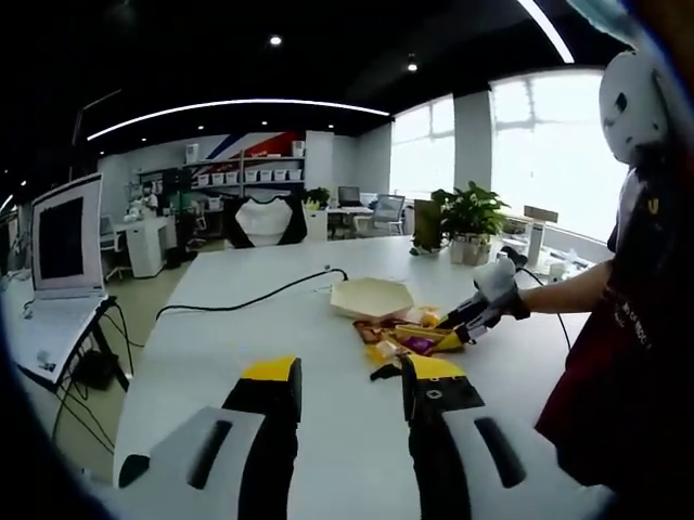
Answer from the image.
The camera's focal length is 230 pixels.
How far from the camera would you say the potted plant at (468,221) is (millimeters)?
902 millimeters
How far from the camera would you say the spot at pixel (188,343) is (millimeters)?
344 millimeters
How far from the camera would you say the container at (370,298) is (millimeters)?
589 millimeters
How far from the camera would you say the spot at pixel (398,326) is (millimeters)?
429 millimeters
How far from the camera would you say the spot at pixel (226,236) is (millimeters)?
1041 millimeters
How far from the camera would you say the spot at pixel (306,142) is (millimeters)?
4584 millimeters
